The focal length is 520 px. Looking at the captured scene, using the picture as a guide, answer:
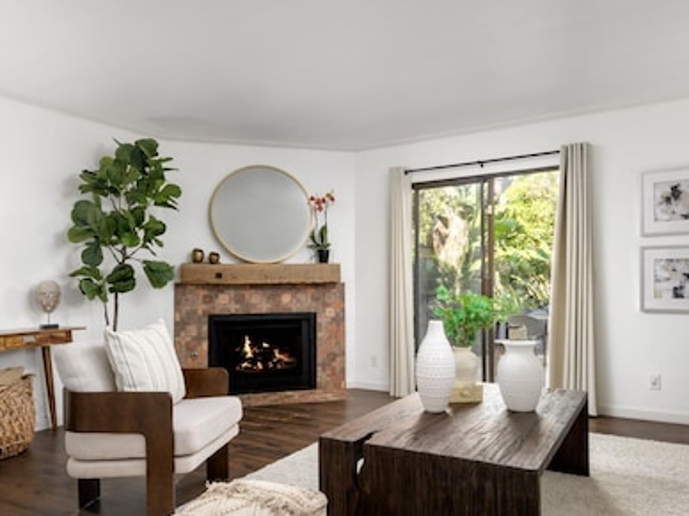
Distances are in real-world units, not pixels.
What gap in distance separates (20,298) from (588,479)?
401cm

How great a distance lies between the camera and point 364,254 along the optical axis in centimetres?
527

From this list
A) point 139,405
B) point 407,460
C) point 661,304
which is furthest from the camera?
point 661,304

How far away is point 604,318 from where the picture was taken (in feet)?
13.2

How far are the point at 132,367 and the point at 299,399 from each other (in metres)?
2.53

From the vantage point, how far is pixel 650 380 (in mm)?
3815

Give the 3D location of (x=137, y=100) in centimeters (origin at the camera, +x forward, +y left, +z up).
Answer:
(400, 152, 115)

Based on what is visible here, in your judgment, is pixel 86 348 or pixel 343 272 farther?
pixel 343 272

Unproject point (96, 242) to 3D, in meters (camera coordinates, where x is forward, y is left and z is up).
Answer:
(4.13, 1.90, 0.11)

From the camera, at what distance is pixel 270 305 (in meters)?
4.88

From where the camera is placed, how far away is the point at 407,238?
16.3 ft

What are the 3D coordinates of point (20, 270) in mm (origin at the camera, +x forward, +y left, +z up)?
(3976, 2391, -104)

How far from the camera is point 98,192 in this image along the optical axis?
4.21 m

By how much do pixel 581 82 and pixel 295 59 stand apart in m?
1.97

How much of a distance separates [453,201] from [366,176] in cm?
93

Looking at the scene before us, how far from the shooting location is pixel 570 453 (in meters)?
2.67

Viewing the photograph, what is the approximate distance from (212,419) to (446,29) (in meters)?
2.36

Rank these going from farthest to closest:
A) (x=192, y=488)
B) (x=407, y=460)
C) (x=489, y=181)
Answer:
1. (x=489, y=181)
2. (x=192, y=488)
3. (x=407, y=460)

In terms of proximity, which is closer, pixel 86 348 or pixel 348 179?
pixel 86 348

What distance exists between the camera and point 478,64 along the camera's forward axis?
3.34m

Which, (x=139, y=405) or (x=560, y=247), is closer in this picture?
(x=139, y=405)

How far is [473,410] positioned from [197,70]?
2695mm

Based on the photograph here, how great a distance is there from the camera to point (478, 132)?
471cm
